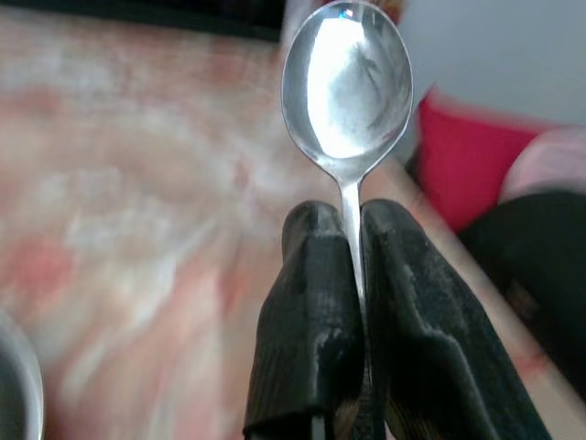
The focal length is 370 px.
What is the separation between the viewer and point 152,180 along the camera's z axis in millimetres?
330

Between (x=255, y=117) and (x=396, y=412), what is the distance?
1.462ft

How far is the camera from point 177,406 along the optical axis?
18.8 centimetres

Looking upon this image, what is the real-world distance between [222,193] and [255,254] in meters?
0.081

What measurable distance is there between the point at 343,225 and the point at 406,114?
4.5cm

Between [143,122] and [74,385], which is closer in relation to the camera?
[74,385]

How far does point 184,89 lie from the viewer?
502mm

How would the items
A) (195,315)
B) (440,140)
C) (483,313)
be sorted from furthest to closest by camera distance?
(440,140), (195,315), (483,313)

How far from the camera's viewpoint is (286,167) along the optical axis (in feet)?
1.287

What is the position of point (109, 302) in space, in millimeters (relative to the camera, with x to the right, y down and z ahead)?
(-113, 55, 227)

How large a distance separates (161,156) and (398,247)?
33.6 cm

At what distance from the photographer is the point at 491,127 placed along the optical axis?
853 millimetres

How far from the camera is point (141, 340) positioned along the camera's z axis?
0.212 metres

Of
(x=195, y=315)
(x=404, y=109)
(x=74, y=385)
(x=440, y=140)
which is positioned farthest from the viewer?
(x=440, y=140)

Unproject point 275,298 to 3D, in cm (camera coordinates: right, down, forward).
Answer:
(-0.3, 1.6, 6.7)

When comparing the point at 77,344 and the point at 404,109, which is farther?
the point at 77,344

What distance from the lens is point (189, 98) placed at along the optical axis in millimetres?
481

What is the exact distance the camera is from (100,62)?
52.4cm

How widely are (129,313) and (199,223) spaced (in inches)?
3.74

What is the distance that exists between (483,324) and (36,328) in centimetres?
23.2

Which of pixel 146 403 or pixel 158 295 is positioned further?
pixel 158 295

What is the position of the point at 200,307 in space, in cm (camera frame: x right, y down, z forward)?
(-5.9, 6.1, 23.5)

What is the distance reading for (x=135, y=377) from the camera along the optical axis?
19.5cm
